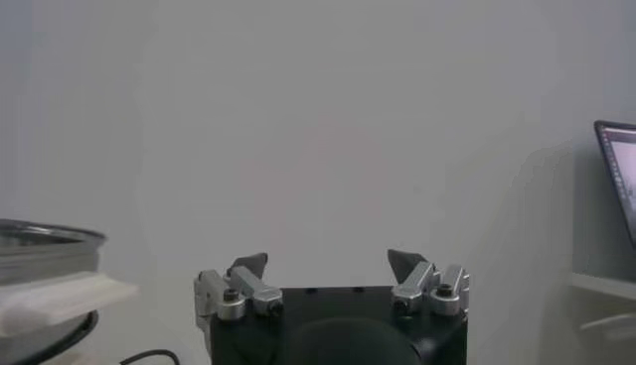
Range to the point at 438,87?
Approximately 52.8 cm

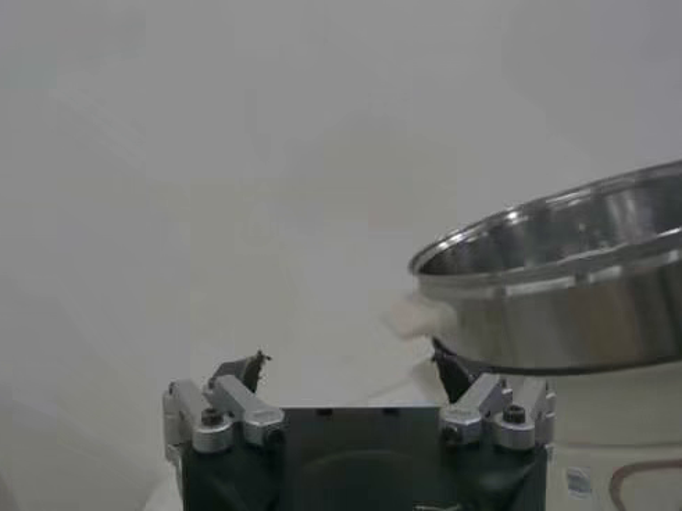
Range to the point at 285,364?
Approximately 66.4 cm

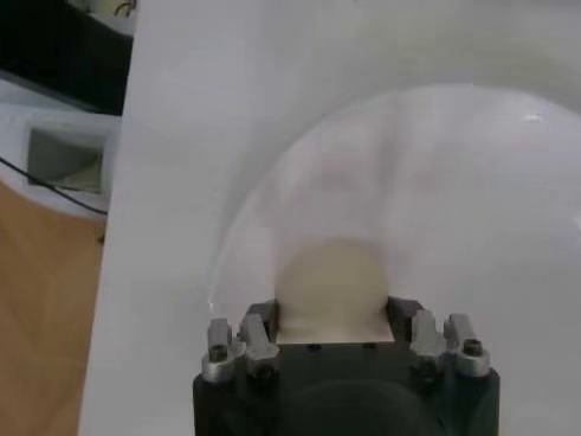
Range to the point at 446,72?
Approximately 26.9 cm

